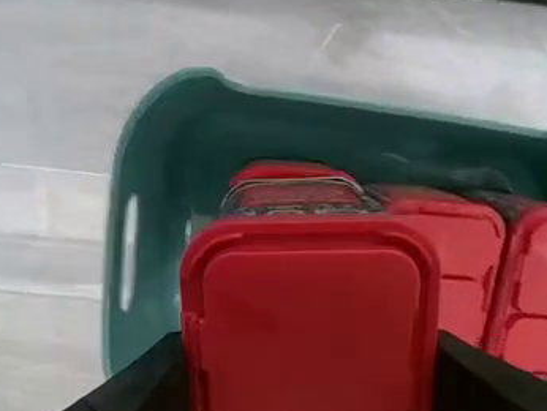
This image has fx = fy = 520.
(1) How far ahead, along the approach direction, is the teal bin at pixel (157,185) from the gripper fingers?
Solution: 12.7 cm
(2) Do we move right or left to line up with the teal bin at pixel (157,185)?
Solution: left
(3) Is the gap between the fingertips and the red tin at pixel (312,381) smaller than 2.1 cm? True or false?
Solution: true
